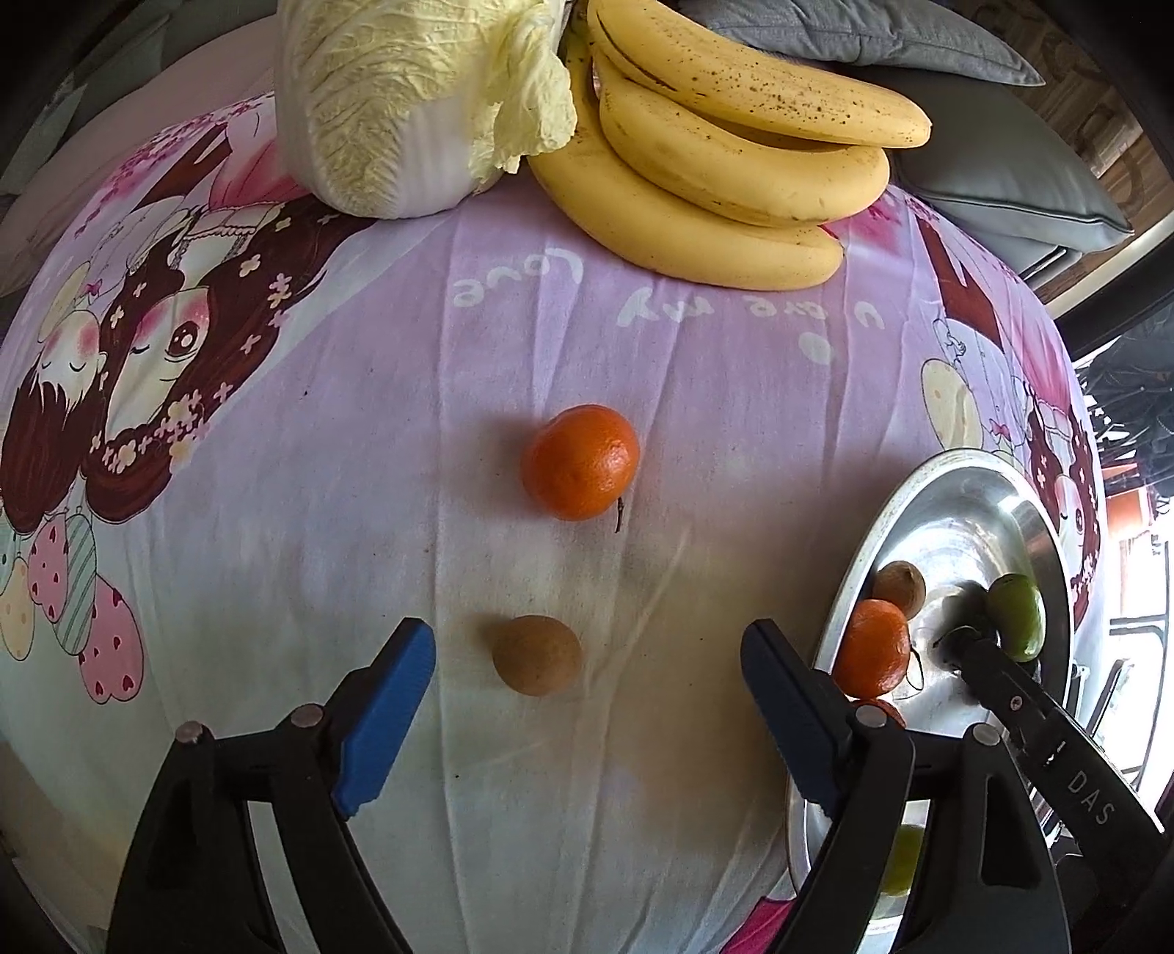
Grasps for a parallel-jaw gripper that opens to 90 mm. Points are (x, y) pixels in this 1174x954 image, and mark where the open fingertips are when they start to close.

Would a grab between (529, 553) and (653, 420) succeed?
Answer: Yes

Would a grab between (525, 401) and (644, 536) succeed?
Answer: Yes

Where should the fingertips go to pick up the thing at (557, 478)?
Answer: [[499, 437], [657, 502]]

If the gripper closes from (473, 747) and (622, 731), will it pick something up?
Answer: No

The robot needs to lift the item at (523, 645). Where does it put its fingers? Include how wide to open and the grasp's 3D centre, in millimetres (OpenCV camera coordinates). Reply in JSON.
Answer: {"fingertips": [[460, 661], [613, 645]], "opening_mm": 48, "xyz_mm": [-15, 46, 133]}

